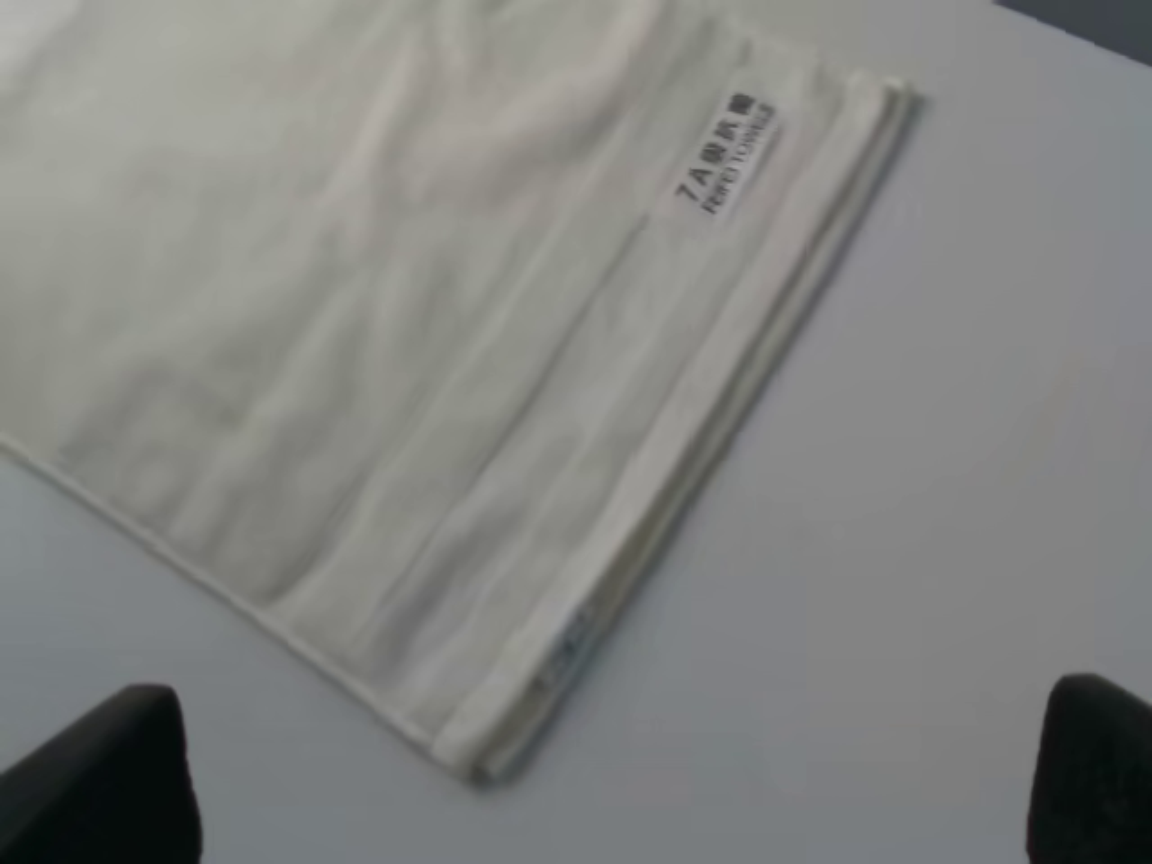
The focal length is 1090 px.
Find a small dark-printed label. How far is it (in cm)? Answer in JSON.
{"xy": [742, 134], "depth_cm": 49.0}
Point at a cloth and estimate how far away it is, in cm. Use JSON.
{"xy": [402, 301], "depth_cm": 46.8}
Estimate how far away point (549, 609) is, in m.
0.418
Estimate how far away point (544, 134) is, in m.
0.490
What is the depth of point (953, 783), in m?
0.399
